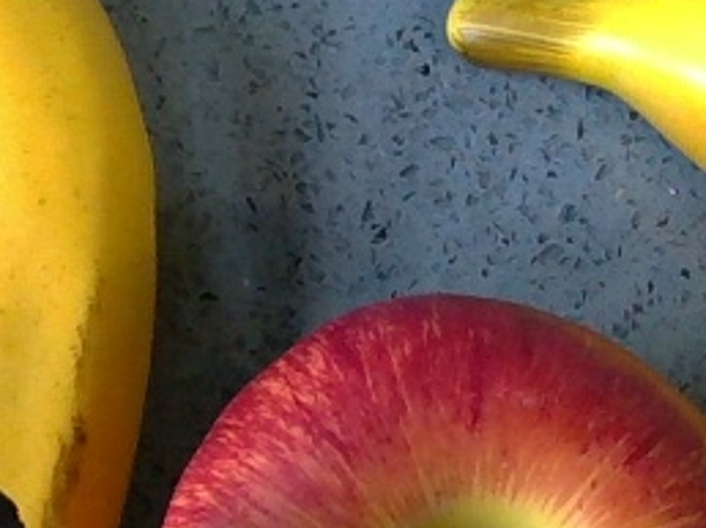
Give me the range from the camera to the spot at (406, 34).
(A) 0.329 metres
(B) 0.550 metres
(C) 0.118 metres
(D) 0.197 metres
(D) 0.197 metres
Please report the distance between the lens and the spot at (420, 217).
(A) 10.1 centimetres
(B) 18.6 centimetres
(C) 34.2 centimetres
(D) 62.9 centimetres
(B) 18.6 centimetres
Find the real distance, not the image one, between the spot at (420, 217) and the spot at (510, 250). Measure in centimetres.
1.6 centimetres
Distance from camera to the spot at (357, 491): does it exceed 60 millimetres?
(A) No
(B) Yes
(B) Yes
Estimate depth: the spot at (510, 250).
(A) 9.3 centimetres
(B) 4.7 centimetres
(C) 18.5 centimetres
(C) 18.5 centimetres
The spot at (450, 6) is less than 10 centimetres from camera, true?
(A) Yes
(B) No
(B) No
